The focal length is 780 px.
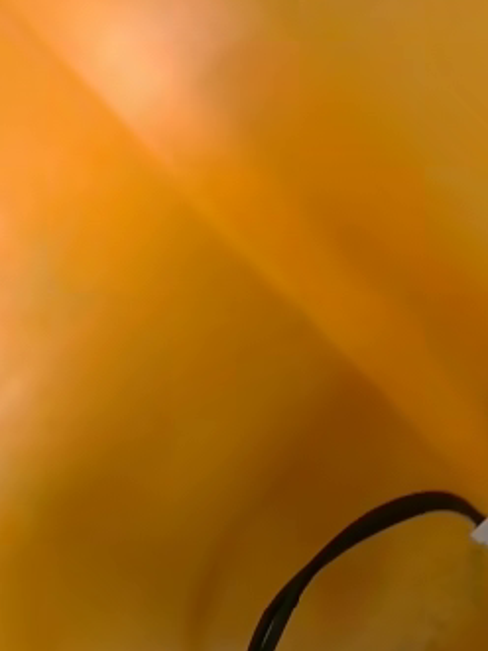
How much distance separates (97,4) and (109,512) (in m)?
0.068

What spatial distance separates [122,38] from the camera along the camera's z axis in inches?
4.08

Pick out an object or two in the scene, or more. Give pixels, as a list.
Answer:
- black wire (278, 610)

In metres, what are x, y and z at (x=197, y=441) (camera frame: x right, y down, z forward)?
(-0.007, 0.017, 0.111)

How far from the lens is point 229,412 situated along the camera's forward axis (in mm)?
111

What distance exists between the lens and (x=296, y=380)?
11.2 centimetres

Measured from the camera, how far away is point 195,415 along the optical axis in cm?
11.1

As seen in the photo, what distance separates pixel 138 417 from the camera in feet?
0.359

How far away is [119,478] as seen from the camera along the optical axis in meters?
0.110

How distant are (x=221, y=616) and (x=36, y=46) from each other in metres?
0.084

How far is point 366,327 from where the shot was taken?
0.113m

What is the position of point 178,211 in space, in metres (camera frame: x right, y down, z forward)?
(-0.009, -0.015, 0.107)

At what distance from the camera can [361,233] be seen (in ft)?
0.367

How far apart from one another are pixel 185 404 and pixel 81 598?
3.3cm

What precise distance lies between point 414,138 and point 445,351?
3.1 centimetres
